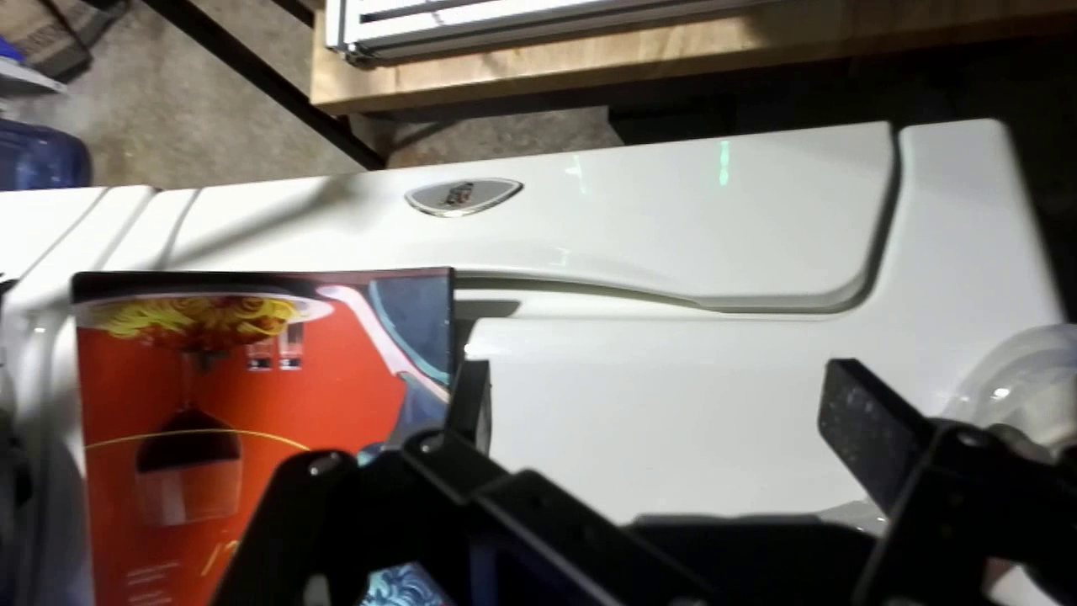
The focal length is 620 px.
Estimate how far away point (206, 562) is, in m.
0.388
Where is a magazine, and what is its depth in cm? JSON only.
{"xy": [277, 396], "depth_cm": 39.2}
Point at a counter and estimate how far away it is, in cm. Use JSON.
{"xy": [630, 361], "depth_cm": 35.1}
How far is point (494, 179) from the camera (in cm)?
45.3
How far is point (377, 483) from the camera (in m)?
0.112
